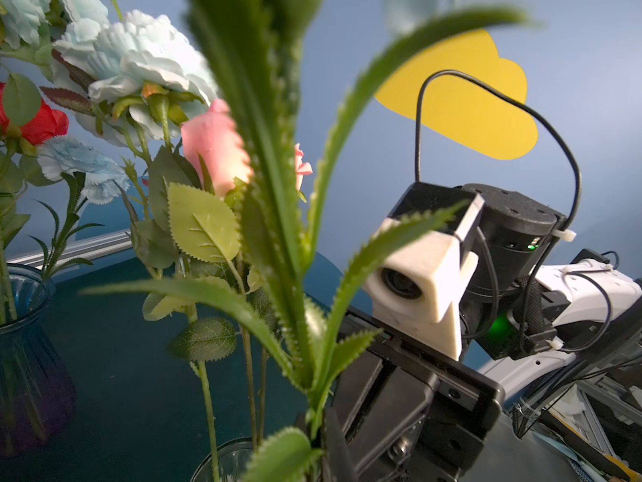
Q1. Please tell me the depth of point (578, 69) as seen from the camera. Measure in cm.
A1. 48.5

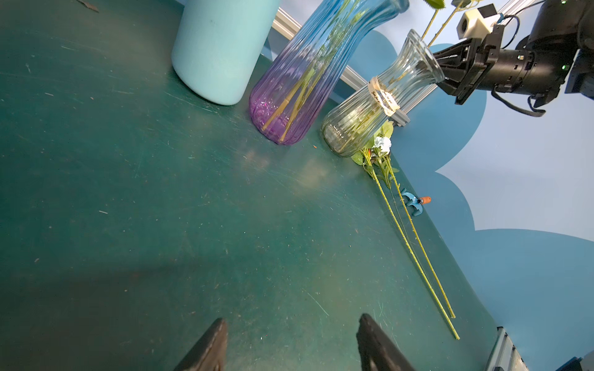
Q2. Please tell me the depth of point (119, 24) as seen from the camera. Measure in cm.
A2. 24.4

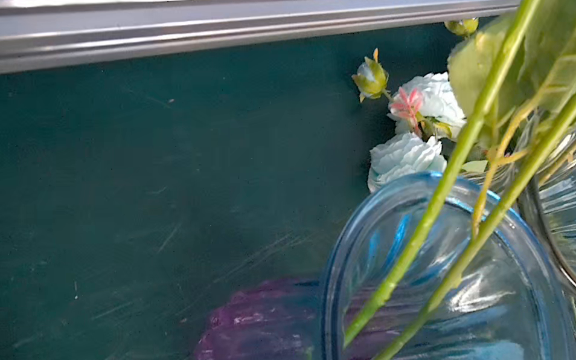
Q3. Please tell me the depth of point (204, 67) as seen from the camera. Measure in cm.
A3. 35.3

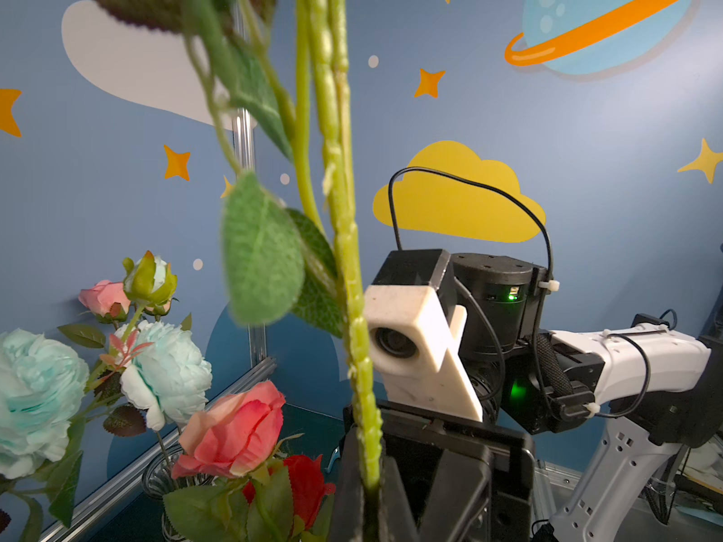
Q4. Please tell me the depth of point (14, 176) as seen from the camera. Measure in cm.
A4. 39.1

